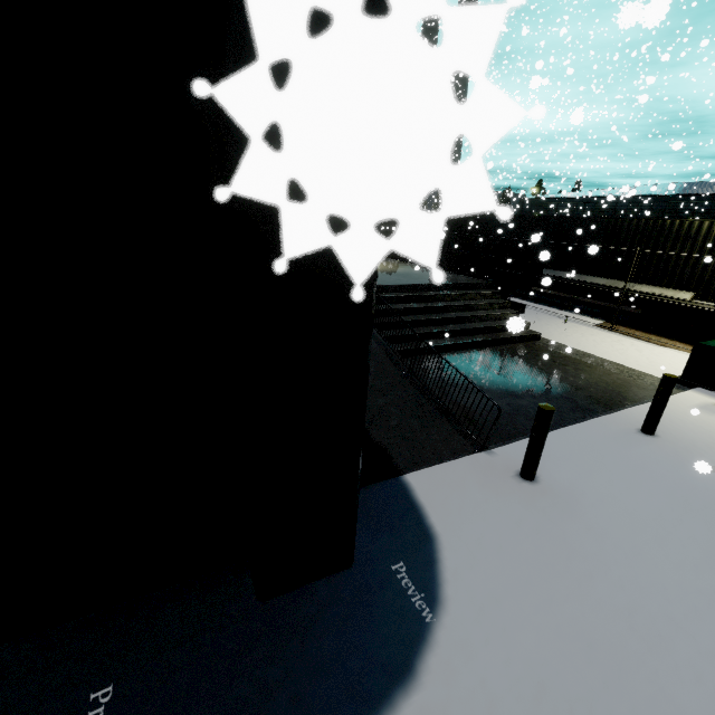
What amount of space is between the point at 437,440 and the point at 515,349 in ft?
21.0

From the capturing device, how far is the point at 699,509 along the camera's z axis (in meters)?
4.81

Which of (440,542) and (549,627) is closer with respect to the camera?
(549,627)

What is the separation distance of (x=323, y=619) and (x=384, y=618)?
1.81 feet

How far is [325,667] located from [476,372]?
23.9 feet

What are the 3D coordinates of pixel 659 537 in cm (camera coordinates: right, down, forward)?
(365, 218, 431)

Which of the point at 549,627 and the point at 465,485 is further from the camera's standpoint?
the point at 465,485

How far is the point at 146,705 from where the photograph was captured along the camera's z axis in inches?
101

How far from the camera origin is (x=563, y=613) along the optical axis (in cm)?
337

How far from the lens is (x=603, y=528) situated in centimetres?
438

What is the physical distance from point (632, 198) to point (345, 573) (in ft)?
175

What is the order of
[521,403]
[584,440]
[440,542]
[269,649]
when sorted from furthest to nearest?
[521,403]
[584,440]
[440,542]
[269,649]

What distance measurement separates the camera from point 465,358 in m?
9.97

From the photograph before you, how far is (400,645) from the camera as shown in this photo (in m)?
3.03

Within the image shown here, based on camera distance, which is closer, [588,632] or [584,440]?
[588,632]

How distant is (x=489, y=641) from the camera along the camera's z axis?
3.11 m

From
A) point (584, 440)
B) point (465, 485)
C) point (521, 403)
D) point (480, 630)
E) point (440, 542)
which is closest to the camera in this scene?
point (480, 630)

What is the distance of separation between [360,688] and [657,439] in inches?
261

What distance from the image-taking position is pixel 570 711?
2.69 m

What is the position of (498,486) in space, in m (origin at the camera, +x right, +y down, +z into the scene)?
(1.97, 1.79, 4.97)

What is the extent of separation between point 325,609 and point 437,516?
1740mm

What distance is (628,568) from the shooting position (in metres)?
3.88

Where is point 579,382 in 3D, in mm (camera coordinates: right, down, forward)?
(5486, 622, 8844)
